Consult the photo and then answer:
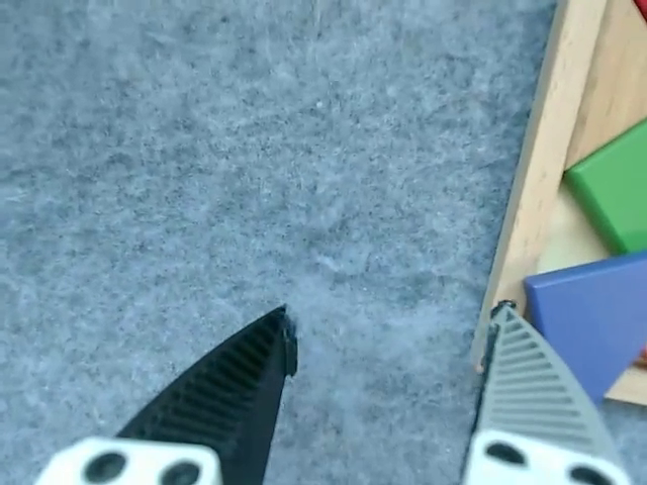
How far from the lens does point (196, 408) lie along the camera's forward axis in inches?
3.51

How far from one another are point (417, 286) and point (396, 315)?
0.011 meters

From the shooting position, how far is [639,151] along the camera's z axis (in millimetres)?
118

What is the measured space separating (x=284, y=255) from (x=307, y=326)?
2.4cm

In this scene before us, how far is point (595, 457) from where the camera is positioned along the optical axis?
0.071 m

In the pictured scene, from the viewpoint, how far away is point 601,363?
4.76 inches

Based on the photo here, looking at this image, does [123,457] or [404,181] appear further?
[404,181]

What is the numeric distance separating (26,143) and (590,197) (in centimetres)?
16.4

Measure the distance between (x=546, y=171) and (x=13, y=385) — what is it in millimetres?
182

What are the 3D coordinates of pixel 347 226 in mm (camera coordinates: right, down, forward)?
(7, -5, 137)

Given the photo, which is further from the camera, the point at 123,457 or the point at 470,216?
the point at 470,216

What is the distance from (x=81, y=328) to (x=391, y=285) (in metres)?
0.101

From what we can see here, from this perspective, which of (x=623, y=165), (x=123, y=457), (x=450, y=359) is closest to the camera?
(x=123, y=457)

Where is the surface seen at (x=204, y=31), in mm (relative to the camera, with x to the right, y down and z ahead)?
(-34, -60, 130)

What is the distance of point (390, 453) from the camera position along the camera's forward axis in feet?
0.492

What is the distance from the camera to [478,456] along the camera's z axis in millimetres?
72

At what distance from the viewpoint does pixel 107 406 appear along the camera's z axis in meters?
0.154

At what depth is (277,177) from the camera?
0.136 metres

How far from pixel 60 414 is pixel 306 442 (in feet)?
0.278

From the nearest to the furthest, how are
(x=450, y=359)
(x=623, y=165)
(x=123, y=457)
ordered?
(x=123, y=457) < (x=623, y=165) < (x=450, y=359)

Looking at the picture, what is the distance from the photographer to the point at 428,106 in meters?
0.130

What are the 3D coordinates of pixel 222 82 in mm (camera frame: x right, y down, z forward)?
(-29, -46, 132)

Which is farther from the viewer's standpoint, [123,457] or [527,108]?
[527,108]
